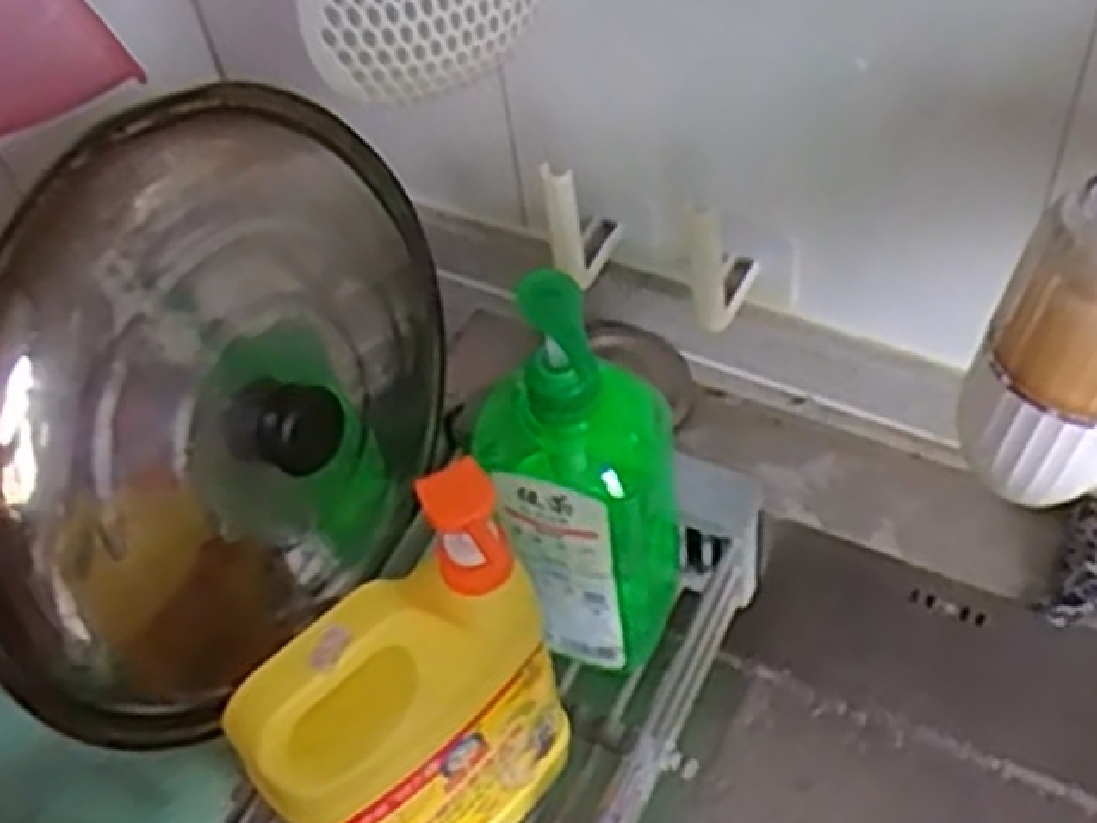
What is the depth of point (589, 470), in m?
0.61
